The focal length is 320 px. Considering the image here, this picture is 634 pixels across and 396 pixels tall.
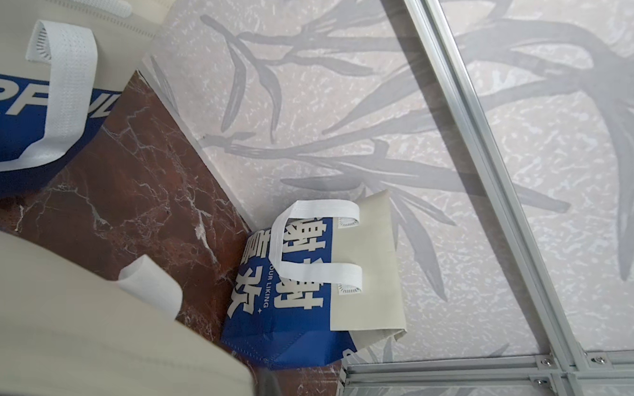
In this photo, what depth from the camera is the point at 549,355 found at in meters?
0.635

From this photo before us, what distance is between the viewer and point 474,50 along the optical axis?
0.440 meters

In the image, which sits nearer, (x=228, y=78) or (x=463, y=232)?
(x=228, y=78)

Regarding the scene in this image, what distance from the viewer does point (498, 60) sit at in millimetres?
441

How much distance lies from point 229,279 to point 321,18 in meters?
0.390

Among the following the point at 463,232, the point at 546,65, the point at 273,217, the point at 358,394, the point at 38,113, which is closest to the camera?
the point at 38,113

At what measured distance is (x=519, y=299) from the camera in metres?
0.609

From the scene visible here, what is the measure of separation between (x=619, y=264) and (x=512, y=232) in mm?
161

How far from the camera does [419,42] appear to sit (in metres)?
0.446

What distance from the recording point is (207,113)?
0.547 metres

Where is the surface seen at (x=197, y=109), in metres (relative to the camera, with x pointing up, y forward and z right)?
(0.149, 0.546, -0.215)

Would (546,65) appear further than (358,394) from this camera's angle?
No

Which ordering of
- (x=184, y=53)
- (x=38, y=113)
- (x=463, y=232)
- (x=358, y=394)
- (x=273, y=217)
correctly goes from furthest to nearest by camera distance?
(x=358, y=394), (x=273, y=217), (x=463, y=232), (x=184, y=53), (x=38, y=113)

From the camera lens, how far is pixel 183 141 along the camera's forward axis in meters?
0.519

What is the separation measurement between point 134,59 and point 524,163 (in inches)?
19.59

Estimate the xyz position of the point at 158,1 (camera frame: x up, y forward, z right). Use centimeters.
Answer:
(11.0, 17.7, -9.5)

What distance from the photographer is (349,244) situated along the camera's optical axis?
43.8 centimetres

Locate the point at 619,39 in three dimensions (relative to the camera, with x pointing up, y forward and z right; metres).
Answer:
(0.157, 0.415, 0.312)

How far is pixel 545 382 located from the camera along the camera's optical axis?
63.0 cm

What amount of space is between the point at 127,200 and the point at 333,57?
1.130 feet

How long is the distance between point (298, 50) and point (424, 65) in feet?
0.561

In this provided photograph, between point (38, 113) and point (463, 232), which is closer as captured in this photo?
point (38, 113)

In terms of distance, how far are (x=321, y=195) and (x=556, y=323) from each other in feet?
1.315
